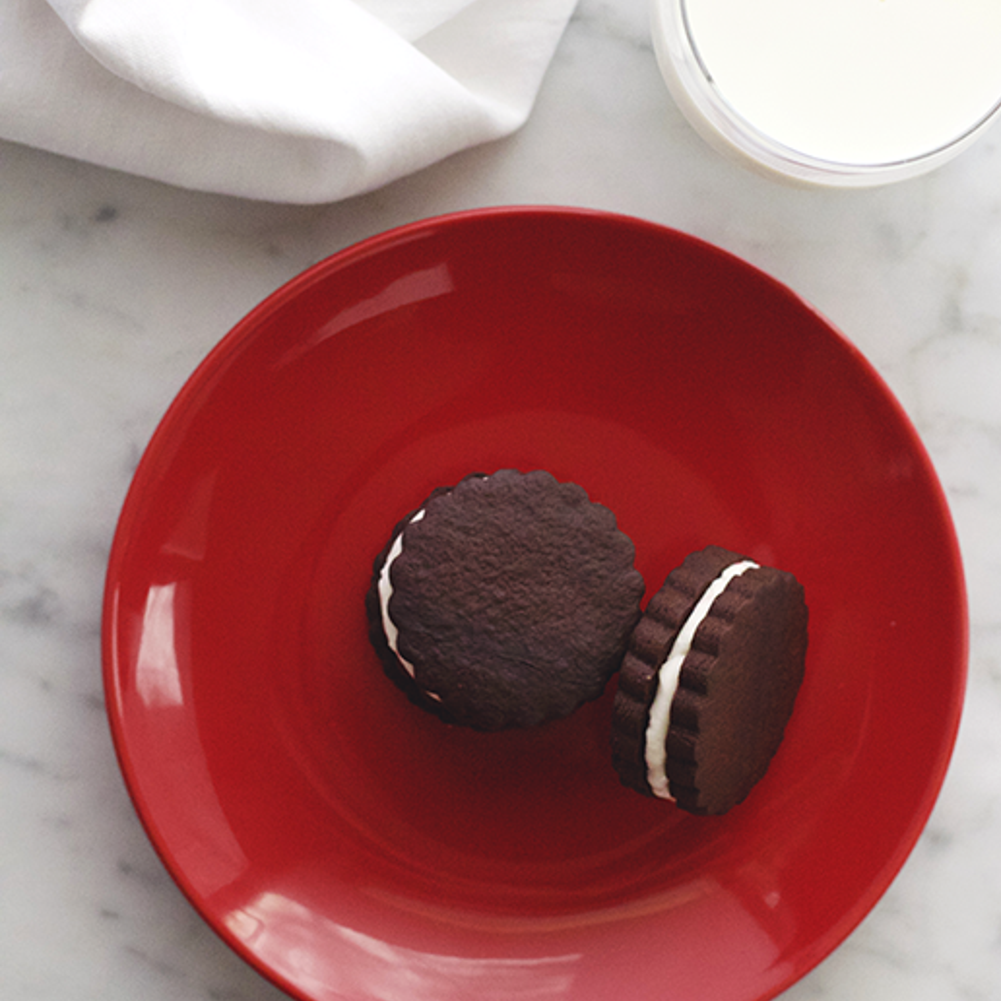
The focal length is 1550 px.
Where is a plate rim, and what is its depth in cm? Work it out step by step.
Pixel: (235, 344)
Edge pixels: (165, 408), (904, 862)
Size in pixels = sqrt((904 - 165)^2 + (862 - 408)^2) = 867 px
Physical size ≈ 19.6 cm
Distance from the camera = focal length * physical size / size in pixels = 1550 * 19.6 / 867 = 35.0 cm
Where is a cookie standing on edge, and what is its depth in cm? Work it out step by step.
Pixel: (709, 681)
Edge pixels: (672, 800), (749, 559)
Size in pixels = sqrt((749 - 672)^2 + (800 - 559)^2) = 253 px
Physical size ≈ 5.7 cm
Distance from the camera = focal length * physical size / size in pixels = 1550 * 5.7 / 253 = 34.9 cm
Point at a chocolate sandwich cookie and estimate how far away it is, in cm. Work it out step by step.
Pixel: (505, 600)
Edge pixels: (381, 656), (631, 544)
Size in pixels = sqrt((631 - 381)^2 + (656 - 544)^2) = 274 px
Physical size ≈ 6.2 cm
Distance from the camera = focal length * physical size / size in pixels = 1550 * 6.2 / 274 = 35.1 cm
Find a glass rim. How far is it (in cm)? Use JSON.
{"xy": [707, 82], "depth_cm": 34.1}
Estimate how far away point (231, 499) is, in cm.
36.3
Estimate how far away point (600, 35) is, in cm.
39.1
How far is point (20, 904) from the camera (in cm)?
37.3
